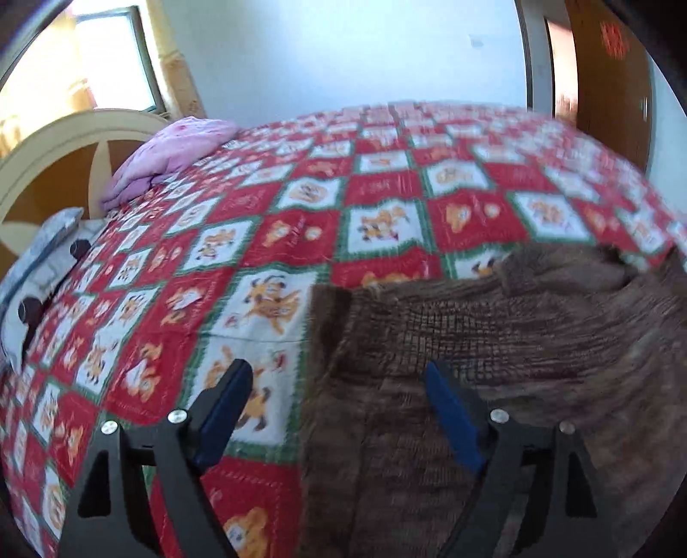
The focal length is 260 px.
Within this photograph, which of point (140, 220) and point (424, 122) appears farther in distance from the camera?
point (424, 122)

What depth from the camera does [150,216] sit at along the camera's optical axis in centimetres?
44.8

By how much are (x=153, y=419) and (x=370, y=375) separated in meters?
0.153

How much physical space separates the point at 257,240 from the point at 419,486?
259mm

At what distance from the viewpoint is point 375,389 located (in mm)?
119

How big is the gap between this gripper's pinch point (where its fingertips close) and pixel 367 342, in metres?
0.019

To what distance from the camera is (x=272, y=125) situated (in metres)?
0.974

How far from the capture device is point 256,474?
4.41 inches

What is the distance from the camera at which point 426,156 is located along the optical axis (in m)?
0.351

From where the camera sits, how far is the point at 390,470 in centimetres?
9.4

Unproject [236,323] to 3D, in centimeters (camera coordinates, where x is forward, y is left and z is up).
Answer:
(18.9, 7.6, -2.4)

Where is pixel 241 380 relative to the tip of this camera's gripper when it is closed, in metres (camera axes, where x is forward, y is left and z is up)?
(-0.031, 0.039, -0.002)

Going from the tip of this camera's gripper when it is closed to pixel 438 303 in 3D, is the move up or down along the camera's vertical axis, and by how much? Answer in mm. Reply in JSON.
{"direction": "up", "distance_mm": 28}

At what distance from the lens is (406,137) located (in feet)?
1.458

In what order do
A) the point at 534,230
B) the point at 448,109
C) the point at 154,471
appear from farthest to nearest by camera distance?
the point at 448,109 → the point at 534,230 → the point at 154,471

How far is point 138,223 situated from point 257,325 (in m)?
0.490

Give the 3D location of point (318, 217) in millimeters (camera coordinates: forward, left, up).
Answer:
(283, 20, 83)

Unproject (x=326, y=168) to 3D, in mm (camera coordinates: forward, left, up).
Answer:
(385, 15, 197)

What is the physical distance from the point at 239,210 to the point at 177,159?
650 mm

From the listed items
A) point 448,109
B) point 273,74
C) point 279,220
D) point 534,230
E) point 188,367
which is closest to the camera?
point 188,367

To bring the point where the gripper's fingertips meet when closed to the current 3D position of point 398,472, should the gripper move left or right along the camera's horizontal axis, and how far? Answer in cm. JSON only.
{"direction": "right", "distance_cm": 2.7}

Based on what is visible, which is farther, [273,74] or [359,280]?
[273,74]

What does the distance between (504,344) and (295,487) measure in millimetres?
135

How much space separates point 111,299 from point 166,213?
231 millimetres

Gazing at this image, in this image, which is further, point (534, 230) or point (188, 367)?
point (534, 230)

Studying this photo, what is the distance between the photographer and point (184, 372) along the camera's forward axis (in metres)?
0.162

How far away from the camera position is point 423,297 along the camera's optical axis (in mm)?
160
